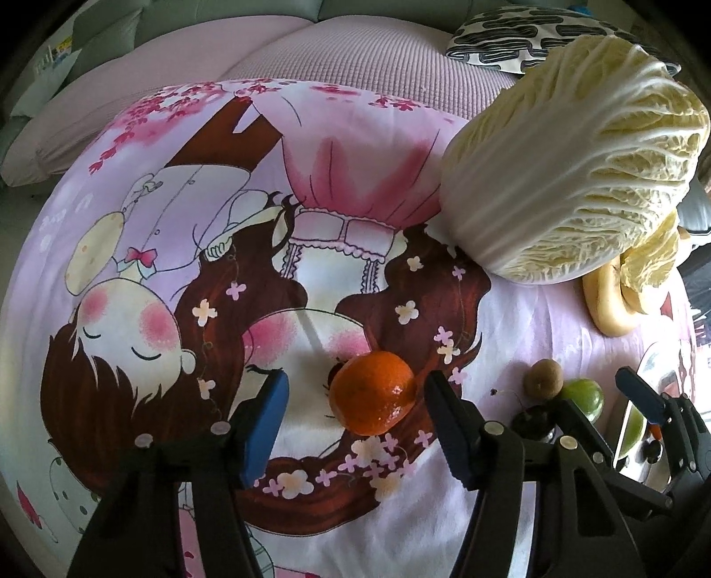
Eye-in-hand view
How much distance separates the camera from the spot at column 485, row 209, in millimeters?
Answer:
113 mm
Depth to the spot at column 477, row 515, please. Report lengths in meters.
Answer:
0.044 m
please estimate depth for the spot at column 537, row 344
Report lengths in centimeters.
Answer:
15.3 cm
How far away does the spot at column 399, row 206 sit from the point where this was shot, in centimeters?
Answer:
17.5 cm
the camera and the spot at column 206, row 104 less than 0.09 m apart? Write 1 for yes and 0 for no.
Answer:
0
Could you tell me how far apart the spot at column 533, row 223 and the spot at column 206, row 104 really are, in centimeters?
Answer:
30.2 cm
